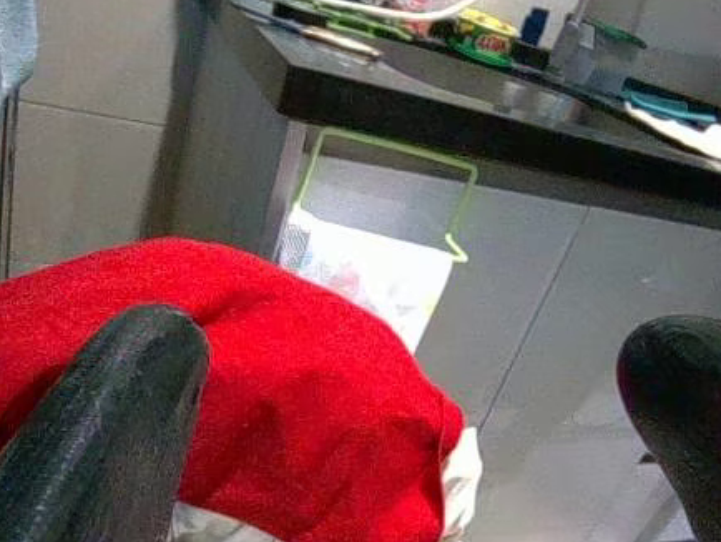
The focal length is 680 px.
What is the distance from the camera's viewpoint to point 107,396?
2.84 inches

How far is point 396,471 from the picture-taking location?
12.09 inches

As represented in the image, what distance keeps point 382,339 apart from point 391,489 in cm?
7.8

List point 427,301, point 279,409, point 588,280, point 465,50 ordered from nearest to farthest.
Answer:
point 279,409 → point 427,301 → point 588,280 → point 465,50

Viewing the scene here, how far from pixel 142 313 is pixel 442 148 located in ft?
1.936

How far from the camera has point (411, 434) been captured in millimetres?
314

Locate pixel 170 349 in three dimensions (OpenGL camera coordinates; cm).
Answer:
(-2.6, -1.1, -9.0)

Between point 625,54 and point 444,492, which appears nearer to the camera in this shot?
point 444,492

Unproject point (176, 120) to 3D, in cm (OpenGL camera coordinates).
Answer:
(-30.3, 24.7, -111.4)

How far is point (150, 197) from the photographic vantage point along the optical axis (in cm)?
116.7

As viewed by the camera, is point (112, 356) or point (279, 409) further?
point (279, 409)

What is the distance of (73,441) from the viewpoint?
2.54 inches

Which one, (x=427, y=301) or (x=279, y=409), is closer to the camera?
(x=279, y=409)

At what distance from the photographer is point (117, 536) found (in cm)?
6.8

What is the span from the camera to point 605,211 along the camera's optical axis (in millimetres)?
773

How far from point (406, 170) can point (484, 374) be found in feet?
1.015

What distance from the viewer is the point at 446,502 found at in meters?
0.333

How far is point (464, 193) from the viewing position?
699 mm

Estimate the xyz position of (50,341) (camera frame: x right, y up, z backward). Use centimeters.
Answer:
(-12.0, -2.7, -25.8)

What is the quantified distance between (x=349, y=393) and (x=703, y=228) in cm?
69.3

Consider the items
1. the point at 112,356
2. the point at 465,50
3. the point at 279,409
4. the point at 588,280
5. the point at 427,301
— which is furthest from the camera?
the point at 465,50

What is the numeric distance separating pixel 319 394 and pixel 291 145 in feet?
1.199

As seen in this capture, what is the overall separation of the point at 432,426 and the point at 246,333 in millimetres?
102
